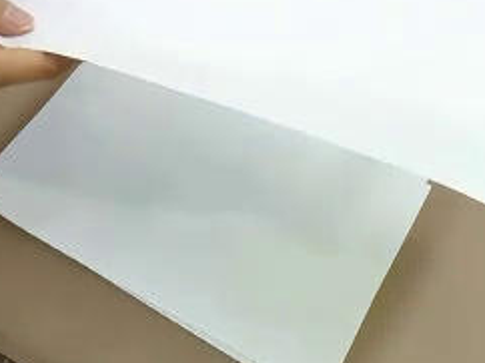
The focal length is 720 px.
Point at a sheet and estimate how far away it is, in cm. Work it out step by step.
Pixel: (253, 229)
Opposite edges: (31, 122), (373, 293)
Apparent span = sqrt((373 - 31)**2 + (293 - 122)**2) = 382 px
True span ~ 29.3 cm
Distance from the camera = focal length * true span / apparent span = 720 * 29.3 / 382 = 55.2 cm
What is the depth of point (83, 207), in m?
0.523
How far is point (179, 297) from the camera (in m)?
0.503
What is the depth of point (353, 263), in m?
0.529
